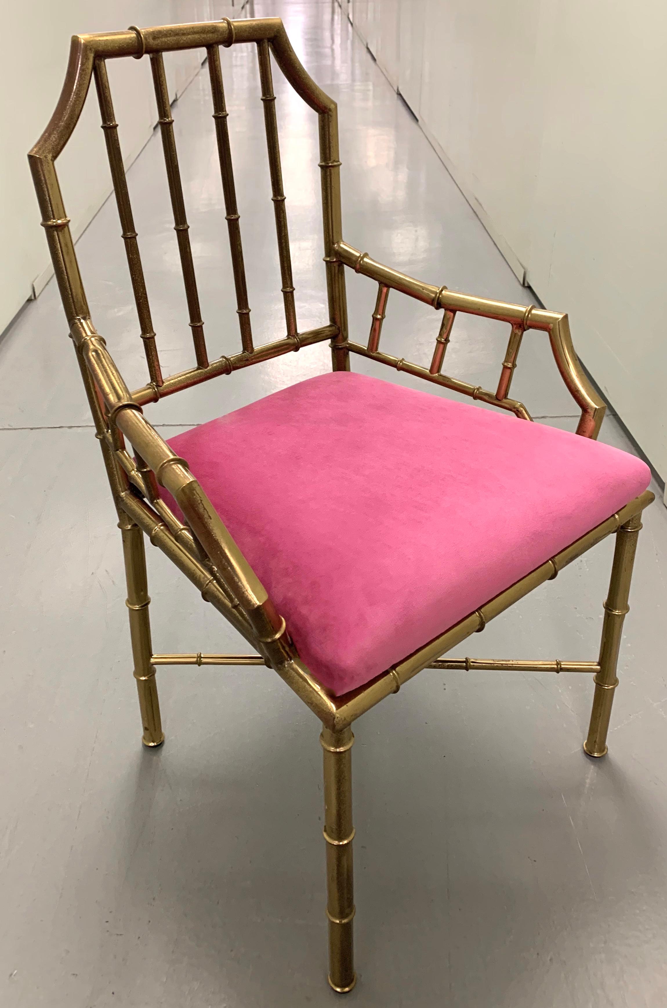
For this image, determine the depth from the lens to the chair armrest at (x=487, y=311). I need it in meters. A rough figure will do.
Around 1.53 meters.
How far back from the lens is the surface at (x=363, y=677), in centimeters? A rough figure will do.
I'd say 121 centimeters.
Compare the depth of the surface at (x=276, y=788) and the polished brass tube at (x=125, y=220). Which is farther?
The surface at (x=276, y=788) is deeper.
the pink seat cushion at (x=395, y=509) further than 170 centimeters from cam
No.
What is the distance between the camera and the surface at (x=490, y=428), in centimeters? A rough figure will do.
The depth is 148 centimeters.
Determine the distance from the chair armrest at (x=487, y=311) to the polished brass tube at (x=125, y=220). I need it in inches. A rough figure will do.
The distance is about 18 inches.
